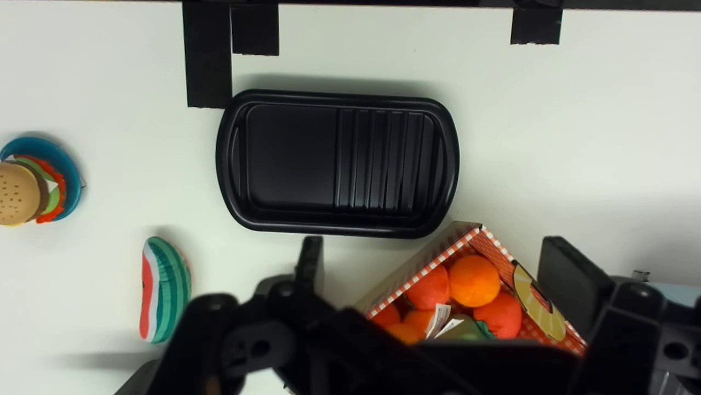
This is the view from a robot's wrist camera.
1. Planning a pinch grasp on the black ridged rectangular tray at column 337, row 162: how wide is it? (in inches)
5.9 in
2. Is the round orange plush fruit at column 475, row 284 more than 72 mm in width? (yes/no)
No
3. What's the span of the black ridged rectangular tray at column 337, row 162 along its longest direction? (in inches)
10.2 in
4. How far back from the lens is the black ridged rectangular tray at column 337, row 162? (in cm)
44.6 cm
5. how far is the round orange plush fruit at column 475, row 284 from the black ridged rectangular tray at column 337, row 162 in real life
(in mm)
199 mm
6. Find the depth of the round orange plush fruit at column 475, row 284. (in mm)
430 mm
